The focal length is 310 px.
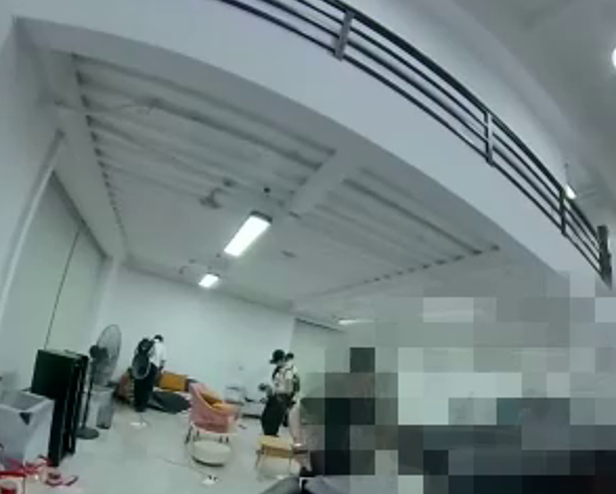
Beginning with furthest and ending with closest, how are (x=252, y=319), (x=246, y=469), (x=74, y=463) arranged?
1. (x=252, y=319)
2. (x=246, y=469)
3. (x=74, y=463)

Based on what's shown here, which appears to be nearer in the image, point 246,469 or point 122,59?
point 122,59

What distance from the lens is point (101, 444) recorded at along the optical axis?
269.8 centimetres

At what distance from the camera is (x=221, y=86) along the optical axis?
160.4cm

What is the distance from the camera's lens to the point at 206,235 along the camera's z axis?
416.0cm

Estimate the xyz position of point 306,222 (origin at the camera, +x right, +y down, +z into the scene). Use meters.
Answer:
(-0.010, -0.257, 3.397)

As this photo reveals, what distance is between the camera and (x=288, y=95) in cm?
161.7

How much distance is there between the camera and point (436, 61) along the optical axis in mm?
2770

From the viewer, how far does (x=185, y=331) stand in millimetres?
5551

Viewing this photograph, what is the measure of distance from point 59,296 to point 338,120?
3.645 meters

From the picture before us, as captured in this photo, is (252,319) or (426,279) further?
(252,319)

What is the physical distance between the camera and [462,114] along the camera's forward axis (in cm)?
263.0

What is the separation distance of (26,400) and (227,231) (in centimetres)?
283.5

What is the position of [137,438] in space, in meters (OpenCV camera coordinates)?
(-2.256, 2.402, 3.267)

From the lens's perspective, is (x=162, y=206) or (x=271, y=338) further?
(x=271, y=338)

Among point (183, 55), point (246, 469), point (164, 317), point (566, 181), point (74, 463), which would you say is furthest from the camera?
point (164, 317)

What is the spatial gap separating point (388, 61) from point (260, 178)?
4.566 ft

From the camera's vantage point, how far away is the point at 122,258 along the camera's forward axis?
211.89 inches

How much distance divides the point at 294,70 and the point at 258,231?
1569 mm

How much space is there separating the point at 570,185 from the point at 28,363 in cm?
687.4

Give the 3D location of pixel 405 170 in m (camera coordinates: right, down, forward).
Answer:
(0.593, -0.482, 1.955)

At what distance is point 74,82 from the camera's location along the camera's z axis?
1.846 metres

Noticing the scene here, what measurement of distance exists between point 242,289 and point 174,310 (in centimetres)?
134.6
